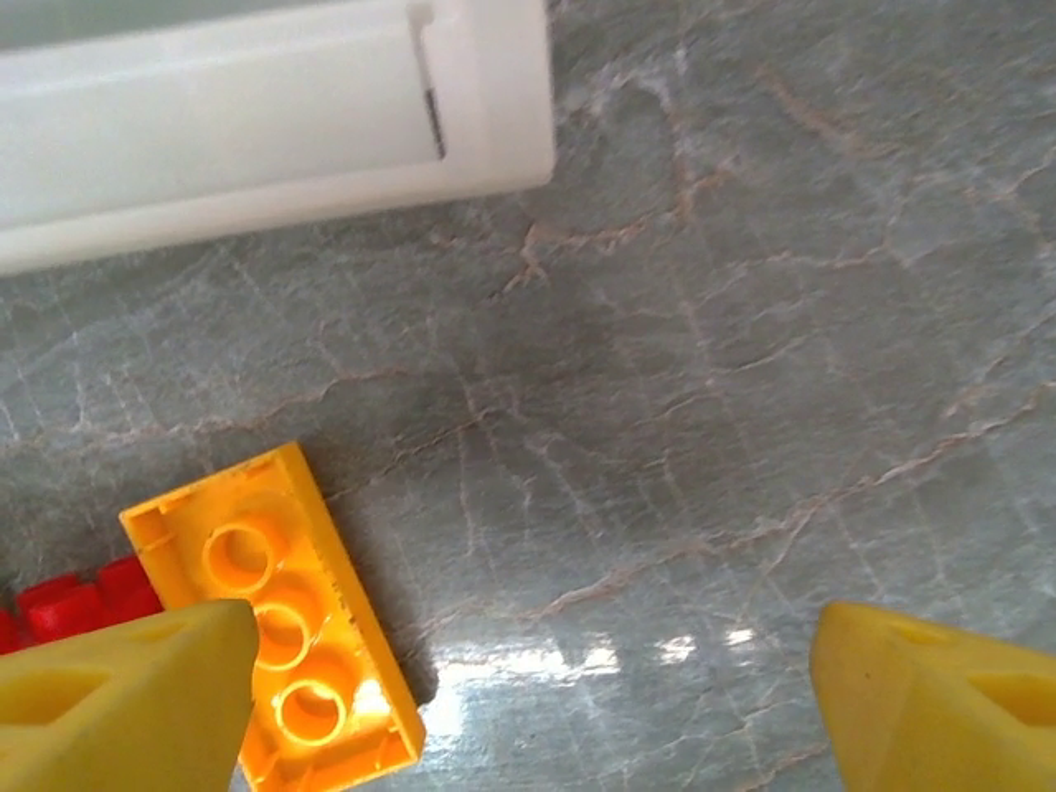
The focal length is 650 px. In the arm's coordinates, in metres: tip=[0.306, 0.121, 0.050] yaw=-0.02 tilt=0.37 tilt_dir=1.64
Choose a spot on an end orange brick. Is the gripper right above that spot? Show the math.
End orange brick: at (273, 619)
Where the gripper would land: (542, 551)
Gap right in the image ≈ -0.051 m
Gap up in the image ≈ -0.010 m
Image right, in the arm's axes = (cos(yaw), sin(yaw)) = (cos(-0.02), sin(-0.02)) = (1.000, -0.020)
Image up, in the arm's axes = (-sin(yaw), cos(yaw)) = (0.020, 1.000)
Move = gap right × image right + gap up × image up = -0.051 × (1.000, -0.020) + (-0.010) × (0.020, 1.000) = (-0.051, -0.009) m
Goal = tip + move = (0.306, 0.121) + (-0.051, -0.009) = (0.255, 0.112) m
Length of the move = √((-0.051)² + (-0.009)²) = 0.052 m
Lined up (within 0.02 m)? 0.052 ≥ 0.02, so no
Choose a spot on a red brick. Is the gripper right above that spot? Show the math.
Red brick: at (58, 603)
Where the gripper would land: (542, 551)
Gap right in the image ≈ -0.093 m
Gap up in the image ≈ -0.008 m
Image right, in the arm's axes = (cos(yaw), sin(yaw)) = (cos(-0.02), sin(-0.02)) = (1.000, -0.020)
Image up, in the arm's axes = (-sin(yaw), cos(yaw)) = (0.020, 1.000)
Move = gap right × image right + gap up × image up = -0.093 × (1.000, -0.020) + (-0.008) × (0.020, 1.000) = (-0.093, -0.006) m
Goal = tip + move = (0.306, 0.121) + (-0.093, -0.006) = (0.213, 0.115) m
Length of the move = √((-0.093)² + (-0.006)²) = 0.093 m
Lined up (within 0.02 m)? 0.093 ≥ 0.02, so no
